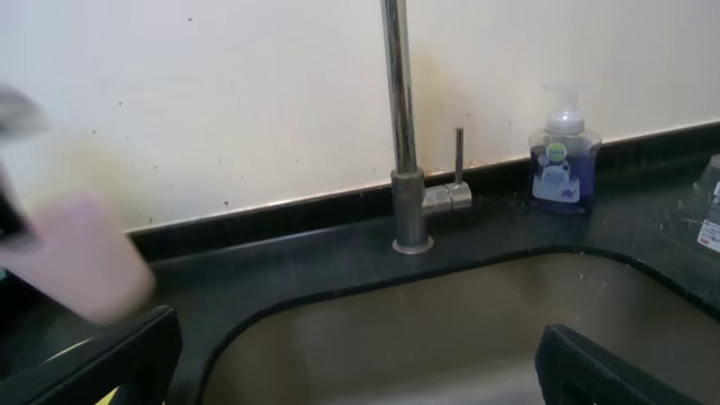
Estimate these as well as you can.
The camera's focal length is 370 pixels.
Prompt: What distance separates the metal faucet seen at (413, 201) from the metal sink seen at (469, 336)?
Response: about 17.2 cm

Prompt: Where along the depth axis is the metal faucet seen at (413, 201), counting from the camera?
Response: about 41.5 cm

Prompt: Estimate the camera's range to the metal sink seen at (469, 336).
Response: about 42.9 cm

